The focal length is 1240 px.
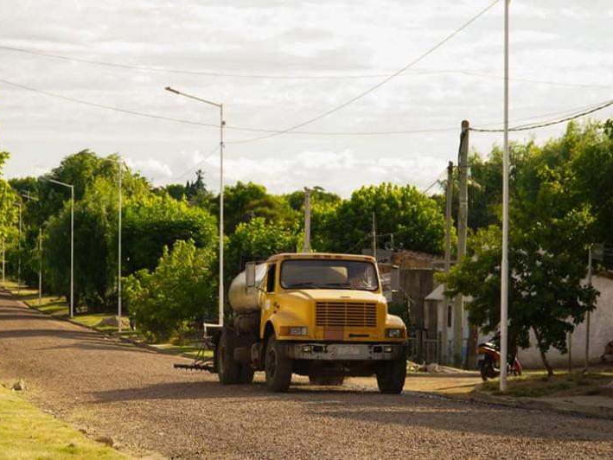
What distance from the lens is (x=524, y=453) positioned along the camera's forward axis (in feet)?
48.6

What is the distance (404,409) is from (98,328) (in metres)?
56.0

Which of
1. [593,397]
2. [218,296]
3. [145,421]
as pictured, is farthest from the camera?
[218,296]

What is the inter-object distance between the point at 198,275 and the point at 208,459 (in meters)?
48.0

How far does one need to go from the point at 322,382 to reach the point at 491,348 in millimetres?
6187

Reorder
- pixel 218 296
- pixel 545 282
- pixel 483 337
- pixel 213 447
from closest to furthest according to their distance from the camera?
pixel 213 447, pixel 545 282, pixel 483 337, pixel 218 296

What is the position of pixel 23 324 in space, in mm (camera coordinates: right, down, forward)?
(-16875, 5653, 73715)

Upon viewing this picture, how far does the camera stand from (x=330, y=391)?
2796 cm

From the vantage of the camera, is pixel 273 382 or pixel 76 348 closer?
pixel 273 382

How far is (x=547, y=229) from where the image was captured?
33.4 meters

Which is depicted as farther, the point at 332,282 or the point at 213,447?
the point at 332,282

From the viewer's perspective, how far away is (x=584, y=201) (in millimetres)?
34113

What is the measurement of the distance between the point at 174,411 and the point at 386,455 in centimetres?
742

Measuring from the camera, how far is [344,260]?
27187 millimetres

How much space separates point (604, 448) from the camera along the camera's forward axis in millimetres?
15428

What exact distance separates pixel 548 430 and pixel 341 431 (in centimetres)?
304

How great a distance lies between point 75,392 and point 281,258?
534 centimetres

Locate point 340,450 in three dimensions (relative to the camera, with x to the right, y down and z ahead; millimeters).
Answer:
(412, 2692, 15203)

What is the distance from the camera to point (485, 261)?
3222cm

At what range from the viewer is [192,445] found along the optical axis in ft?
52.9

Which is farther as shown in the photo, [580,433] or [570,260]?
[570,260]

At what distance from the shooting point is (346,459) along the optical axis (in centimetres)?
1424

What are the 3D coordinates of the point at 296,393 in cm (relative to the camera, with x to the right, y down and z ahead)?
(-22, 349, 2642)
